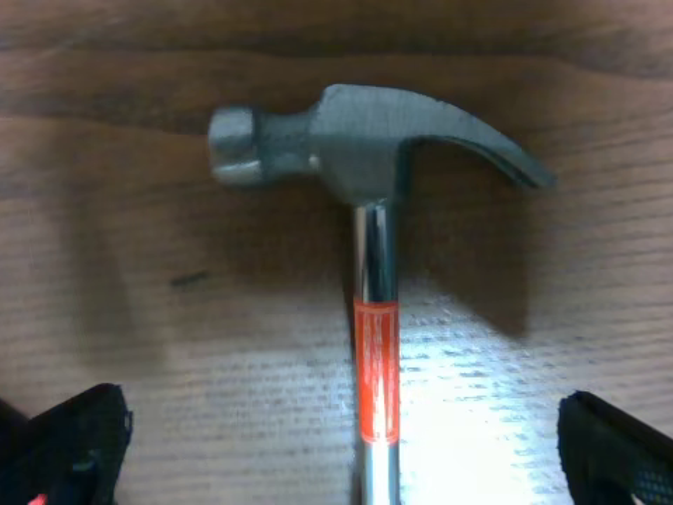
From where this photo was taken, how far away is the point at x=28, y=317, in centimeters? Approx. 11.3 centimeters
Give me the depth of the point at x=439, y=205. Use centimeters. Approx. 10.4 centimeters
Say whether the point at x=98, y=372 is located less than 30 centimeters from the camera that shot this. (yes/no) Yes
